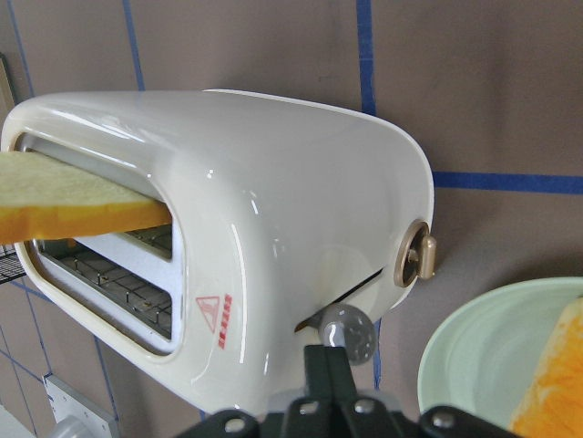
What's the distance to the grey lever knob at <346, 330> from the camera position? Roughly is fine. Around 15 cm.
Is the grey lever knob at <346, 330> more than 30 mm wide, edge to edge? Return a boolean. false
